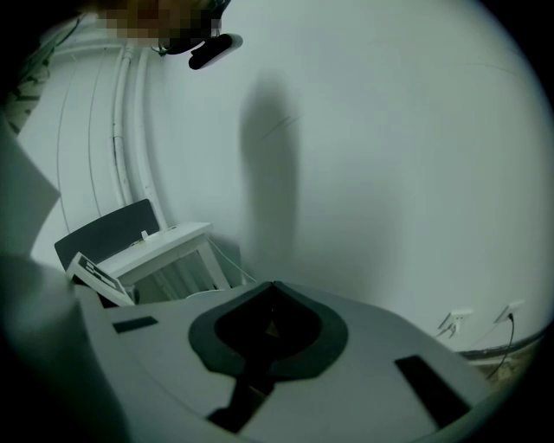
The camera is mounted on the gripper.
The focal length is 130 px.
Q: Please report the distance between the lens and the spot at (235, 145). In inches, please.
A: ~16.5 in
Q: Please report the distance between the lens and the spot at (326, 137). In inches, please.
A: ~9.9 in
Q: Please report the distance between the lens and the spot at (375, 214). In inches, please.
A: ~9.8 in
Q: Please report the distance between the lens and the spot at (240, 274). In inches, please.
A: ~32.1 in
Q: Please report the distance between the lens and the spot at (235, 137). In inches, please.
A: ~16.0 in
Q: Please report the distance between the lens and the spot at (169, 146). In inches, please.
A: ~33.6 in
